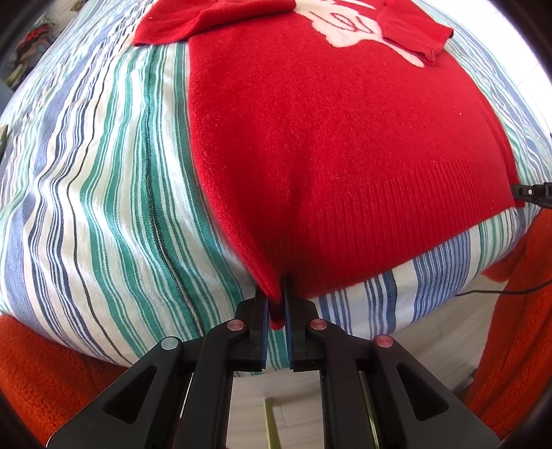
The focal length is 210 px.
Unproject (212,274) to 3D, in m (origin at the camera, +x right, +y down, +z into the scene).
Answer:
(-0.035, 0.026, 0.120)

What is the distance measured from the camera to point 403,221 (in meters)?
0.122

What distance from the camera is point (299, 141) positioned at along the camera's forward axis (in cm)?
12.8

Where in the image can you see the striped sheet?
[103, 206]

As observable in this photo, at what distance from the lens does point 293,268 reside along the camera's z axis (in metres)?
0.126

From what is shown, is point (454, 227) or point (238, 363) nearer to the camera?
point (238, 363)

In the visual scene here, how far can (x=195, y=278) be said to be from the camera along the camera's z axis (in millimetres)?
120

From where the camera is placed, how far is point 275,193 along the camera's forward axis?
0.124 metres

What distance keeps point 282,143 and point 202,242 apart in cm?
7.8

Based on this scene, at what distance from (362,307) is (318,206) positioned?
0.072 metres

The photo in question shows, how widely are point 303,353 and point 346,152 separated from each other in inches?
4.72

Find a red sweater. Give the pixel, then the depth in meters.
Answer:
[345,137], 0.131 meters

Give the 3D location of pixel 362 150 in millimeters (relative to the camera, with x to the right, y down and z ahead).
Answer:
(62, -54, 129)

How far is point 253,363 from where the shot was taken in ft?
0.205

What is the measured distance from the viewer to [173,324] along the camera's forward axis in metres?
0.122

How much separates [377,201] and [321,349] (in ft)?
0.319

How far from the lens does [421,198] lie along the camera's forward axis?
4.84 inches

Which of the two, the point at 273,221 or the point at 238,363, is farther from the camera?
the point at 273,221
